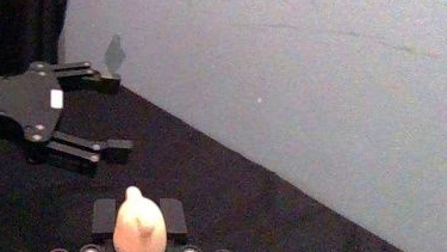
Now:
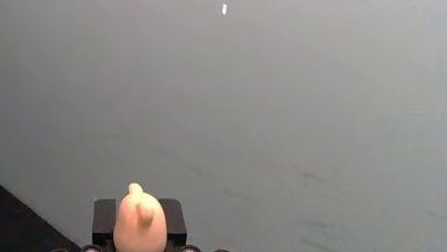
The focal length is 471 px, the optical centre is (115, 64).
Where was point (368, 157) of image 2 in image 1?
out of view
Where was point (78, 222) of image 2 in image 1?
[239, 129]
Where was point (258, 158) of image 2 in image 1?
out of view
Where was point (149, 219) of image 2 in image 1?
moved
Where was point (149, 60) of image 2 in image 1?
out of view
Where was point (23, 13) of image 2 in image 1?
out of view
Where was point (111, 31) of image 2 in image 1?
out of view
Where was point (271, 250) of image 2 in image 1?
out of view
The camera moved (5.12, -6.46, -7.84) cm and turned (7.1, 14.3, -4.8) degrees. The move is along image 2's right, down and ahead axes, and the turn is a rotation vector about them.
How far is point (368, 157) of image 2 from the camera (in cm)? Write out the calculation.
In image 1: out of view, so can't triangulate
Depth by eye: about 40.3 cm
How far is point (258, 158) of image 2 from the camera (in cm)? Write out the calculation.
In image 1: out of view, so can't triangulate
Depth by eye: about 47.7 cm
